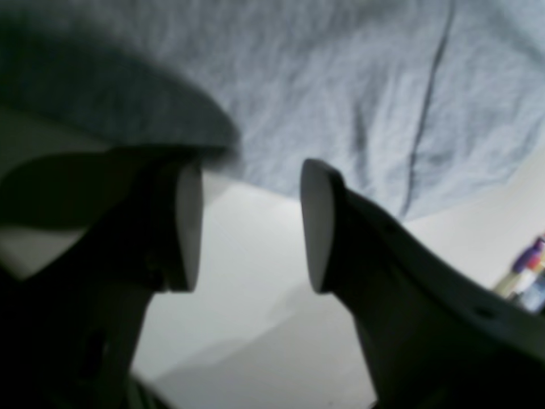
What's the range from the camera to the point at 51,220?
about 10.3 cm

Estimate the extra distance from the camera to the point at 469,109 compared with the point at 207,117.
about 8.9 cm

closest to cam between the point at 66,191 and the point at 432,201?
the point at 66,191

